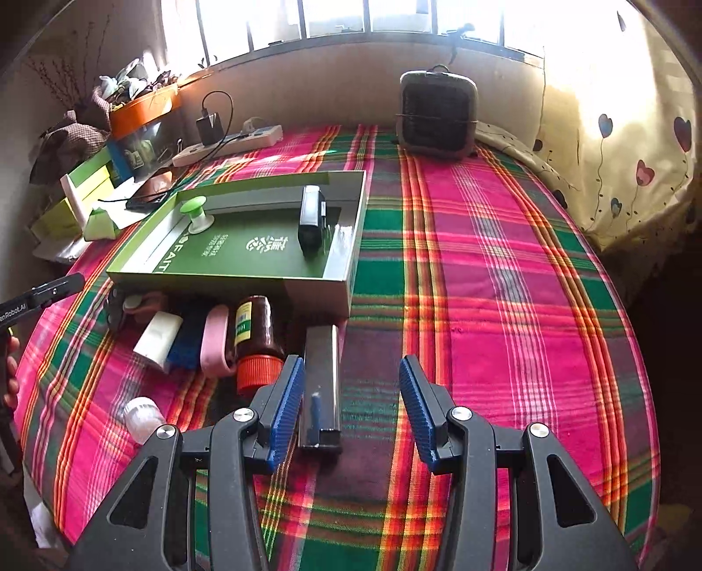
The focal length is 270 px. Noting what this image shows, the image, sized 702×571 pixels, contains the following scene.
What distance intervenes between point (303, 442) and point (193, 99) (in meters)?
0.82

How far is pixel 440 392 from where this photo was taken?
0.291 ft

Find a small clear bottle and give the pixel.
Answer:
(143,417)

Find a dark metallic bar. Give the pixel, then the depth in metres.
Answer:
(322, 377), 0.143 metres

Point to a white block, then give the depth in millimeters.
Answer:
(158, 336), 156 millimeters

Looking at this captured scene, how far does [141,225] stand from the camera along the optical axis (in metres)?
0.31

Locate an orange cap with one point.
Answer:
[258,372]

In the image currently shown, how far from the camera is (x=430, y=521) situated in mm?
94

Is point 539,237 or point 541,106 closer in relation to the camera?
point 539,237

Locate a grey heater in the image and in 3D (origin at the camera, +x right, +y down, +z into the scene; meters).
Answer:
(438,114), at (0.125, -0.251, 0.301)

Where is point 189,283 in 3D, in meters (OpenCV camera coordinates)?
(-0.118, -0.008, 0.174)

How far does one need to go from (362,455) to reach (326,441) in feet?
0.07

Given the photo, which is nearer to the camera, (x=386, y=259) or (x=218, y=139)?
(x=386, y=259)

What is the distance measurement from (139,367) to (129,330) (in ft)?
0.17

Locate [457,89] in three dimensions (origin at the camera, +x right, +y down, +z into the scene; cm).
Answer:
(14.6, -27.6, 26.4)

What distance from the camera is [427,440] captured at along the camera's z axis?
0.237 feet

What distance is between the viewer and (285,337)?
17.2cm

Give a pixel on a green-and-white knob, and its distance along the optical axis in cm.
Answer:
[197,215], 25.8 cm

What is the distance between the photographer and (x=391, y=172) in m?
0.32

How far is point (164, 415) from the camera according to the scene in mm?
136

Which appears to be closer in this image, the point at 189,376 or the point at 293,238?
the point at 189,376

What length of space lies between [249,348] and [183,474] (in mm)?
84

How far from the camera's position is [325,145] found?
0.42 metres
